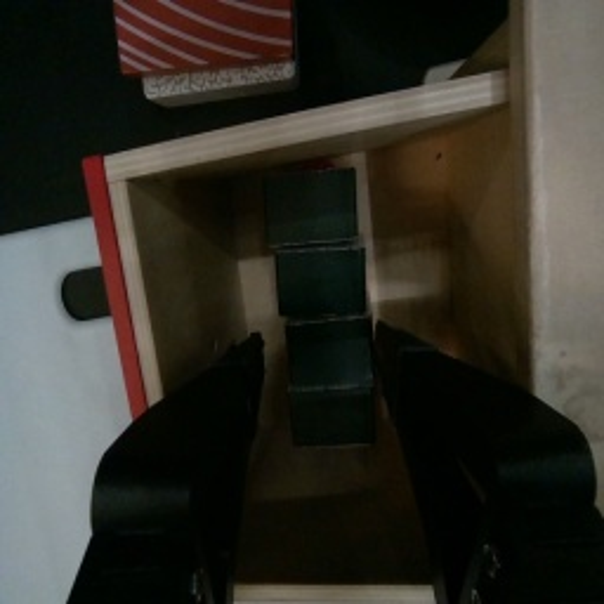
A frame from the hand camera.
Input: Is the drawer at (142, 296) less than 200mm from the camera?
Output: Yes.
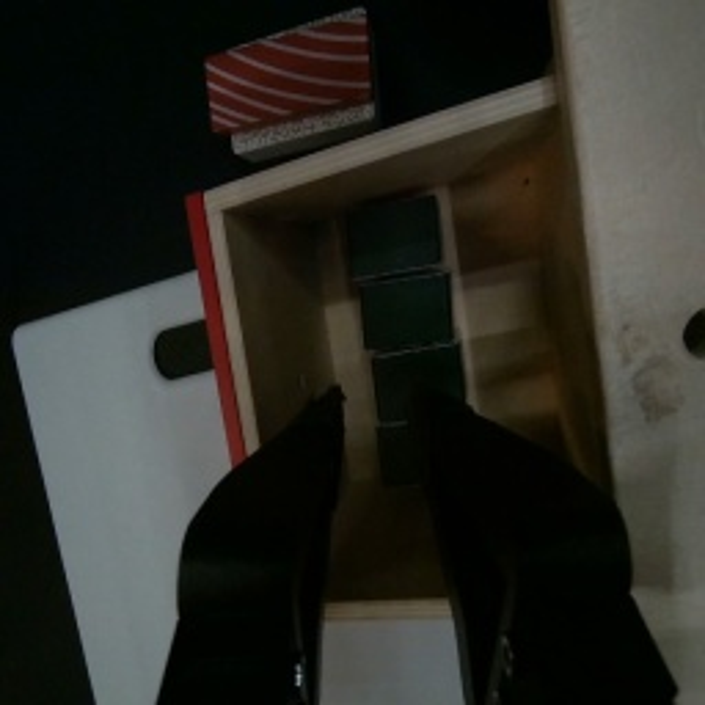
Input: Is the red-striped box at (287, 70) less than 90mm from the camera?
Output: No.
